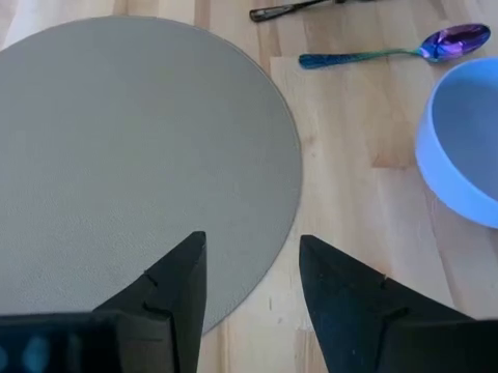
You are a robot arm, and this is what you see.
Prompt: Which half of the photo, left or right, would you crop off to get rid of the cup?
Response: right

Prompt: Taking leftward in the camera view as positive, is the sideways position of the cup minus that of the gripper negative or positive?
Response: negative

